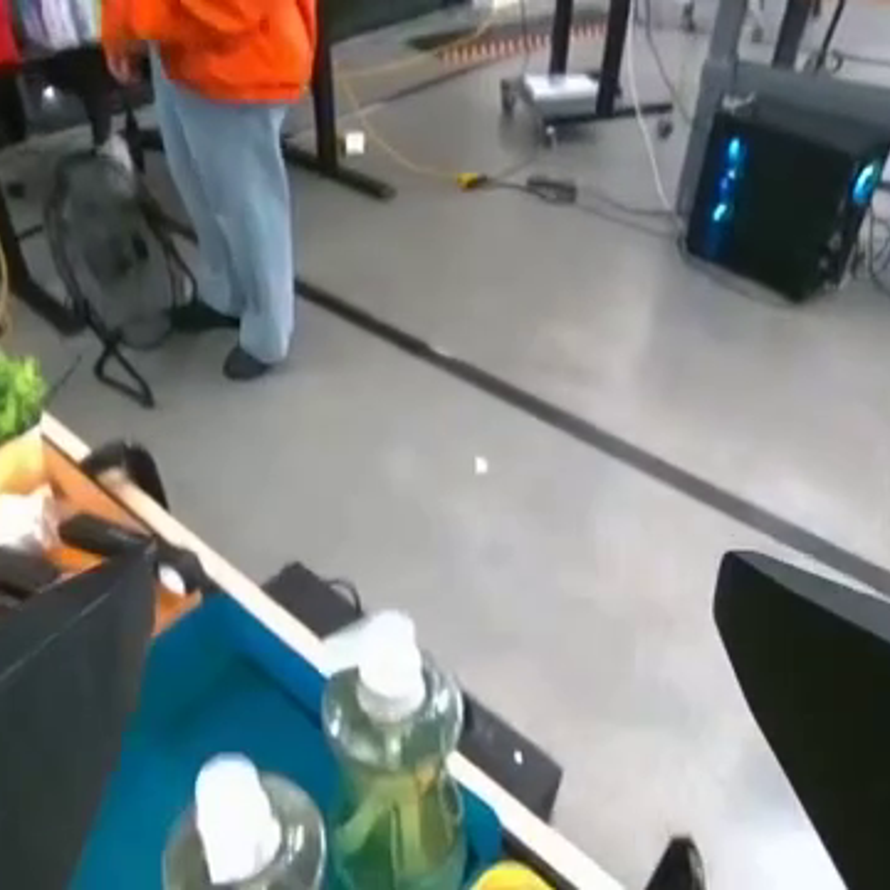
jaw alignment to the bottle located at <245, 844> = 6 cm to the left, then 17 cm down.
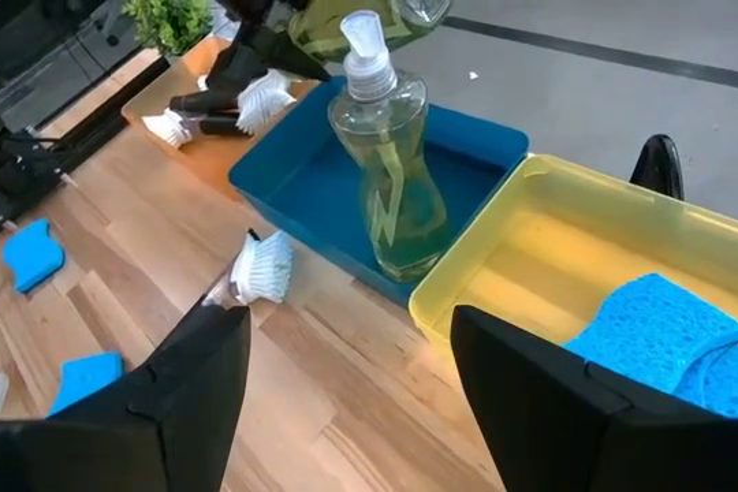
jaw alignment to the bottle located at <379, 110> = 3 cm to the right, then 4 cm up.
